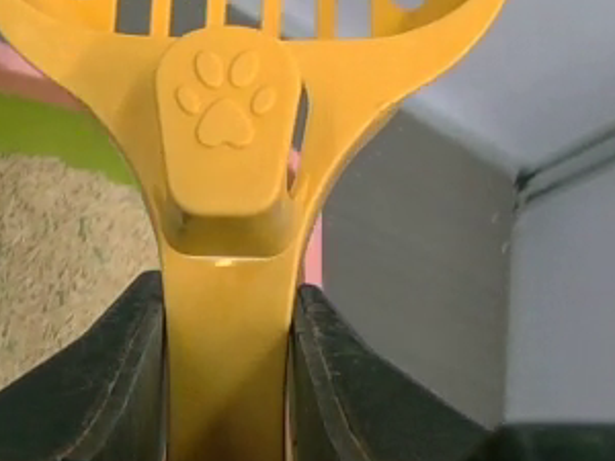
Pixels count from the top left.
Q1. How far is the point at (95, 351) from where the picture was taken? Answer in metres. Format: JSON
A1. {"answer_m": 0.104}

Q2. Quick one: depth of the point at (52, 109)? Answer in metres. Format: JSON
A2. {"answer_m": 0.457}

Q3. Work out which of the point at (277, 421) and the point at (335, 300) is closer to the camera. Format: JSON
A3. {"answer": "point at (277, 421)"}

Q4. Does the point at (406, 396) lie beyond 0.2 metres of the camera? Format: JSON
A4. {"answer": false}

Q5. What depth does the camera see the point at (242, 158) at? Answer in metres. Format: JSON
A5. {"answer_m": 0.109}

